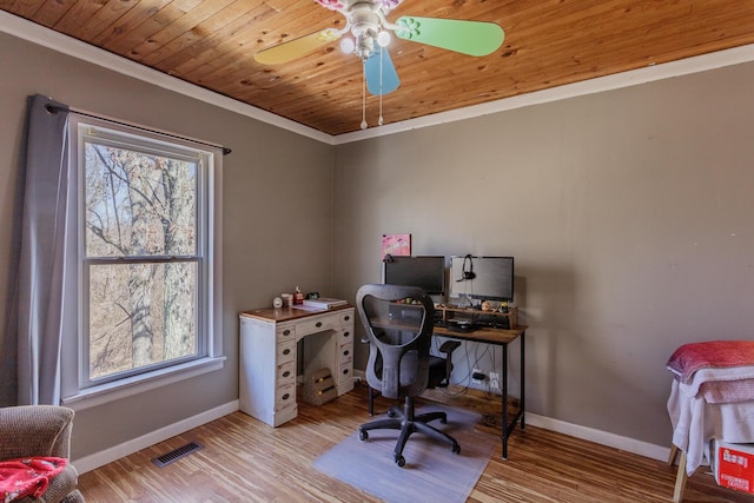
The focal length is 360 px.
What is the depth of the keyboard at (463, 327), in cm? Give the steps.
Edges: (448, 327), (479, 327)
Actual size ≈ 22.2 cm
Size in the image = 479 - 448 = 31 px
Depth = focal length · actual size / size in the image = 360 · 22.2 / 31 = 257.8 cm
